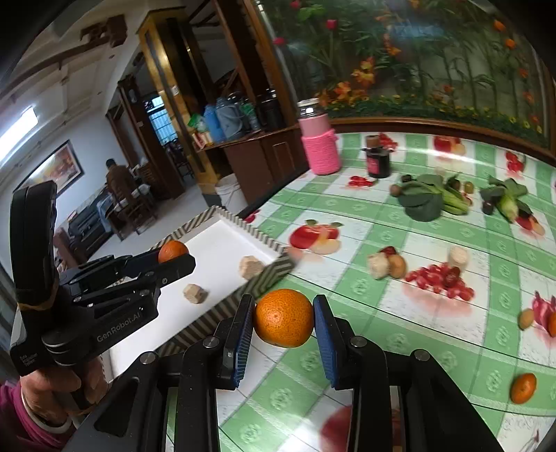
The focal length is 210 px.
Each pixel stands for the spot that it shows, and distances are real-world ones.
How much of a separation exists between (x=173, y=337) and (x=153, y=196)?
4050 millimetres

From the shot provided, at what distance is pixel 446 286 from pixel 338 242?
0.550ft

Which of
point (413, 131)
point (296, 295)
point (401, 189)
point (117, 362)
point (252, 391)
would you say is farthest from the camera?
point (413, 131)

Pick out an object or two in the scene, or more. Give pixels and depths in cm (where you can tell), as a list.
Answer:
- loose small orange (524,388)
- desk (389,313): 20.1 cm

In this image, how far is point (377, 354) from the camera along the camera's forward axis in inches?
2.64

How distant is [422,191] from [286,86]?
1.311 meters

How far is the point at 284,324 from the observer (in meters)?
0.102

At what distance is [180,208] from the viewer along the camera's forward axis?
289.9 centimetres

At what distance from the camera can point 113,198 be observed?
2.394 m

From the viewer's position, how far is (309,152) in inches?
18.64

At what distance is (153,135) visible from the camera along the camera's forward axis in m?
2.805

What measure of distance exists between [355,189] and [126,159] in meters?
4.970

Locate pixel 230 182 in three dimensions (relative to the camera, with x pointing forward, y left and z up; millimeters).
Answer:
(1939, 463, 619)

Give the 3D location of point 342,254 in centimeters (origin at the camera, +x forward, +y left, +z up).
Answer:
(28.7, -8.6, -1.0)

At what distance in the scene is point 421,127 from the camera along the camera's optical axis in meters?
0.808

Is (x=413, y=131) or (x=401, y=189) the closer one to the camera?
(x=401, y=189)

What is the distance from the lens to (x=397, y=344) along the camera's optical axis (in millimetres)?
173

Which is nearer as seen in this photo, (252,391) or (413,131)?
(252,391)
